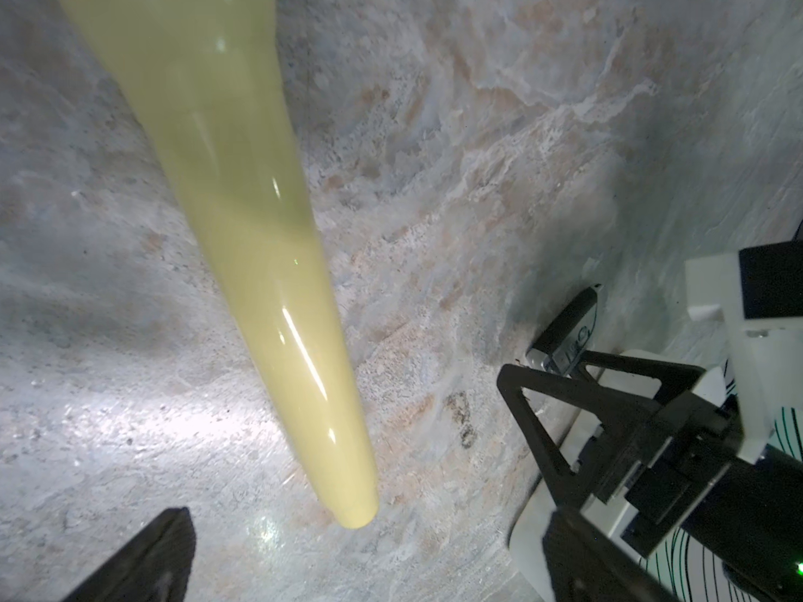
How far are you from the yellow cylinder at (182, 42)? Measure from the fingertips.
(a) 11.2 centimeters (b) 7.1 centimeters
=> a
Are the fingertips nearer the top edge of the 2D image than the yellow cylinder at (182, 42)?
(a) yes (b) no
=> b
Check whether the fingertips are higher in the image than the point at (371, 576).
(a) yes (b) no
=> a
